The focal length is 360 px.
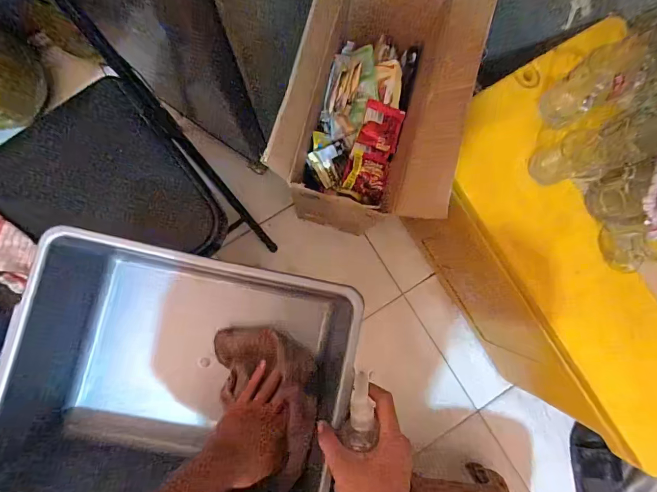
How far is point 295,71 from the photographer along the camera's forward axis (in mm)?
552

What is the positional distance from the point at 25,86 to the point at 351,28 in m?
0.907

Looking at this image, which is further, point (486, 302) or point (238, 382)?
point (486, 302)

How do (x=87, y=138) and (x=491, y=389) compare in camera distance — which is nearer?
(x=87, y=138)

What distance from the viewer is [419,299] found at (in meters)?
1.084

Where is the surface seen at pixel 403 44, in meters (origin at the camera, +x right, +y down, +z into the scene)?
(0.170, -0.456, 0.811)

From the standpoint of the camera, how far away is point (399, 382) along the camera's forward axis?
1.105m

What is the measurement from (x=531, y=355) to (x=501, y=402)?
0.744 feet

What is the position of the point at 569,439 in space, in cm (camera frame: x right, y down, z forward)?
(68.7, 55.2, 102.1)

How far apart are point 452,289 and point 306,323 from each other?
26.24 inches

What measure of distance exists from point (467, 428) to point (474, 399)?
92mm

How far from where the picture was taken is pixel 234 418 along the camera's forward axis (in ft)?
1.591

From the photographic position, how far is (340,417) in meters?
0.418

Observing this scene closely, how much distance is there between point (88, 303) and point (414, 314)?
33.64 inches

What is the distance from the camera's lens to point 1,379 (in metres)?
0.394

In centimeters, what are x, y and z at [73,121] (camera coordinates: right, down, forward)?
(-47.7, -23.3, 67.0)

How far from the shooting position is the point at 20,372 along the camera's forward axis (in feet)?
1.535

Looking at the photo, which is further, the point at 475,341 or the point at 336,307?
the point at 475,341

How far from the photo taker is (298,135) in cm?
63.5

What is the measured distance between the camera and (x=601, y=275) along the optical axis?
743mm

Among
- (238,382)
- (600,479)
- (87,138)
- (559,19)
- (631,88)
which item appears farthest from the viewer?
(600,479)

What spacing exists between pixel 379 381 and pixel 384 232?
46.4 cm

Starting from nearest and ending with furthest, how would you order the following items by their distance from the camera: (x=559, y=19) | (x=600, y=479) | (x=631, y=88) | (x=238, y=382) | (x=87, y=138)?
(x=238, y=382), (x=631, y=88), (x=87, y=138), (x=559, y=19), (x=600, y=479)
